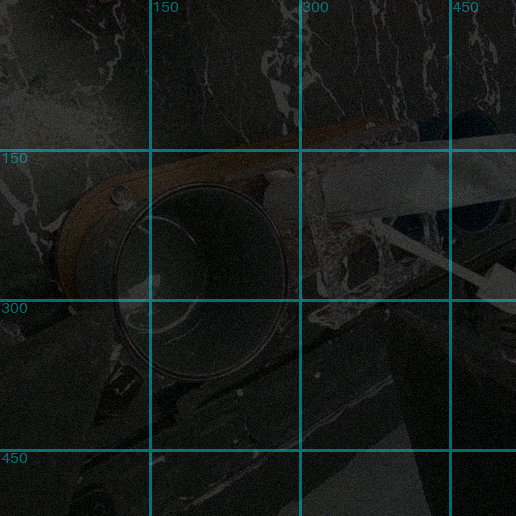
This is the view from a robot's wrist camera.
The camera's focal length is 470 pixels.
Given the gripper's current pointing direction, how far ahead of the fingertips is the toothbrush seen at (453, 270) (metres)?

roughly 0.102 m

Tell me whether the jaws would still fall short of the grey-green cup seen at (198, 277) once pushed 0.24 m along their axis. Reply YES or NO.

NO

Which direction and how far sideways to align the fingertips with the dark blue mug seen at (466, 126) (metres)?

0.155 m right

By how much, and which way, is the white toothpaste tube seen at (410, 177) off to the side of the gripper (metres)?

0.071 m right

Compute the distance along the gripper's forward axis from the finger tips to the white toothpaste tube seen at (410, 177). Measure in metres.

roughly 0.079 m

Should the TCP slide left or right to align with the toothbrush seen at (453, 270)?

right

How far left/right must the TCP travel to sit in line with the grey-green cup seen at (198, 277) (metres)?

0.033 m left

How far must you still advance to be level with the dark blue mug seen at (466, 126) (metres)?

roughly 0.208 m

